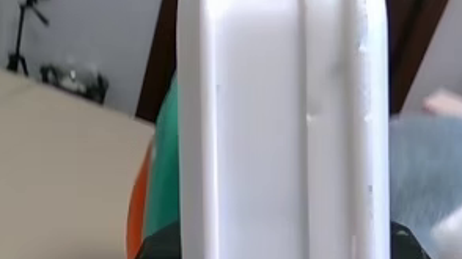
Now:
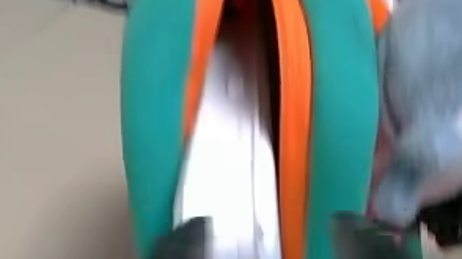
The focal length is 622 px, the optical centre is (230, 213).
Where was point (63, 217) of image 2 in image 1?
out of view
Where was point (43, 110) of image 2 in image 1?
out of view
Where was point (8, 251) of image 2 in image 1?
out of view
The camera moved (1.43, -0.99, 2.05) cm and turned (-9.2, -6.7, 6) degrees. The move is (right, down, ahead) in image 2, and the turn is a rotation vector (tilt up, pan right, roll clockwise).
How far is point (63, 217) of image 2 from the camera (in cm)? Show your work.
Match in image 1: out of view, so can't triangulate
Estimated depth ≈ 45.5 cm
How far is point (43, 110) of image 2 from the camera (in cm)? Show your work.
Match in image 1: out of view, so can't triangulate
Estimated depth ≈ 57.5 cm
